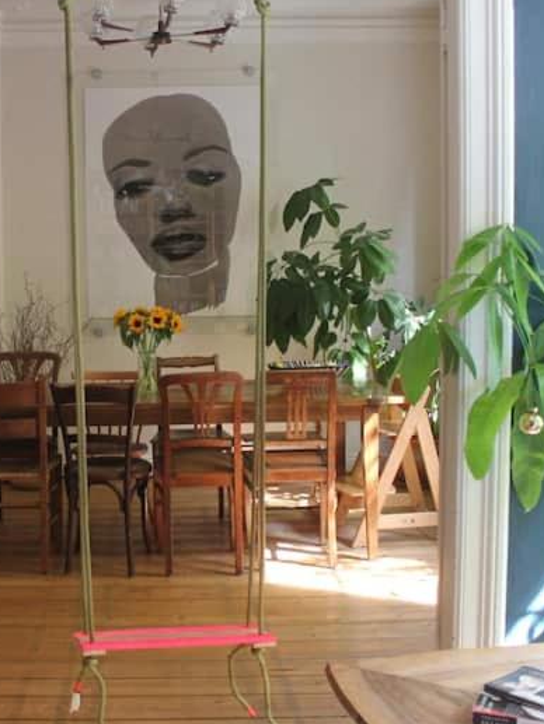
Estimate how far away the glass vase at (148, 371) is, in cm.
512.1
